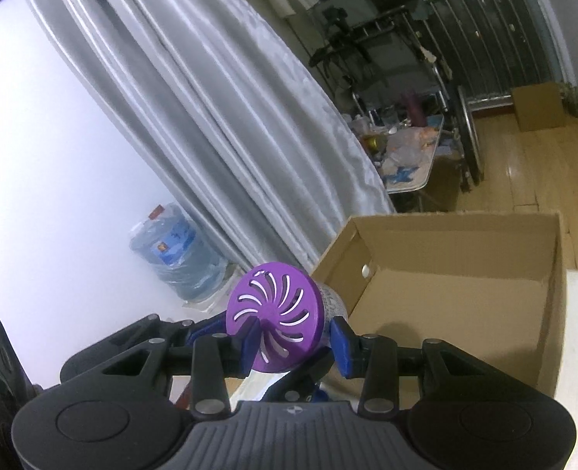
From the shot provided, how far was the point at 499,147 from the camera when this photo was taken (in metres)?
1.400

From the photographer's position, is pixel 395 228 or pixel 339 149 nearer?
pixel 395 228

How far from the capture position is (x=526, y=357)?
0.212 meters

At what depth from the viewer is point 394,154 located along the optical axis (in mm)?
870

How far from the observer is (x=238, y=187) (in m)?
0.818

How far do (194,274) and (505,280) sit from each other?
1.041 meters

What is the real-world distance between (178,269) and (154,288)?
17.2 cm

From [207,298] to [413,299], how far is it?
950 mm

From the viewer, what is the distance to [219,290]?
115.9 centimetres

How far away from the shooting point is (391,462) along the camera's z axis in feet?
0.122

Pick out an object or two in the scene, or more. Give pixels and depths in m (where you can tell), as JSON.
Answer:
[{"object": "lid", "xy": [276, 306], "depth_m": 0.139}, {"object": "grey curtain", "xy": [220, 125], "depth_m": 0.643}, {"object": "cluttered folding table", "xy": [409, 156], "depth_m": 0.843}, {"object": "blue water jug", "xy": [177, 253]}, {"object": "small box", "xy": [537, 105]}]

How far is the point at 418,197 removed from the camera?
3.552 feet

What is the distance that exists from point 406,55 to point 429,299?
119.6 cm

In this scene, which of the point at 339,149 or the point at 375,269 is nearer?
the point at 375,269

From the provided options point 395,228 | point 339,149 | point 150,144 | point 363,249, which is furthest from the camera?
point 150,144

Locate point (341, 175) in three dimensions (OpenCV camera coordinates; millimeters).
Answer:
(147, -169, 791)

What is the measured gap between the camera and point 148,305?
1.107 meters

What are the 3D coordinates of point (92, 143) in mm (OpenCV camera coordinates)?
(-743, -359, 867)
